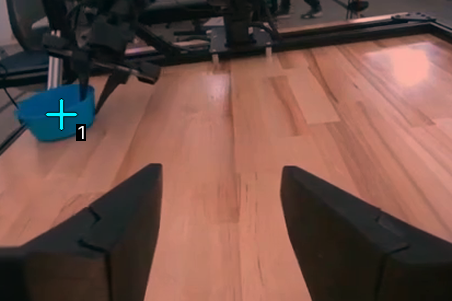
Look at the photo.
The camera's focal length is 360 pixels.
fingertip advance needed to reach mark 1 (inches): 14.7
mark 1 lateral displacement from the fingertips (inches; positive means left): 7.9
